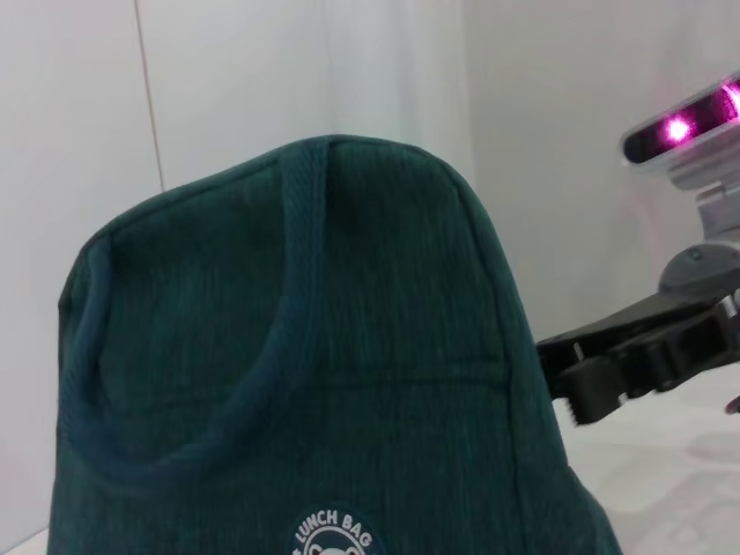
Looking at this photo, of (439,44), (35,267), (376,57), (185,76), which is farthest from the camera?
(439,44)

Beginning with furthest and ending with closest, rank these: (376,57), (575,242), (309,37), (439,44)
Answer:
(575,242)
(439,44)
(376,57)
(309,37)

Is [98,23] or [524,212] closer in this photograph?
[98,23]

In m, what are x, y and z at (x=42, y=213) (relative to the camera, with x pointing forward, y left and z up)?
(0.479, 0.216, 0.046)

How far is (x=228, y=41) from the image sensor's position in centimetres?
69.6

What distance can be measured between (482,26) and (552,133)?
0.934ft

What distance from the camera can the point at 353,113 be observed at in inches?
38.21

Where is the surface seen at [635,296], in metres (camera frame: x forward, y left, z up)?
(1.555, -0.598, -0.034)

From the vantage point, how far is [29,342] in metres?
0.466

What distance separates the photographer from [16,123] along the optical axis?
46.5cm

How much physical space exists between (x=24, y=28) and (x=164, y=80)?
0.462 feet

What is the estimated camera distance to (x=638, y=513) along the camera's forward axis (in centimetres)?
41.3

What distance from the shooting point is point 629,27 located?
1491 millimetres

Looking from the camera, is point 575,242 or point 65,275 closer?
point 65,275

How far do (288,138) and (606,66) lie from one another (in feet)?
3.218

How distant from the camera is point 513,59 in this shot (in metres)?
1.565

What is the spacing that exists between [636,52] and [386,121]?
2.339 feet

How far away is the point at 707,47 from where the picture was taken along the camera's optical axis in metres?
1.455

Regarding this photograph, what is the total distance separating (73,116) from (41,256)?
10.7 centimetres

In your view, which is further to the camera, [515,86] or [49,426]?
[515,86]

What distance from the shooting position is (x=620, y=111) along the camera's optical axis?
1.517m

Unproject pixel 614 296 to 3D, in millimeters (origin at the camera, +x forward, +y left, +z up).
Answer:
(1568, -557, -35)

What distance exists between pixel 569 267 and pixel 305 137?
0.930m
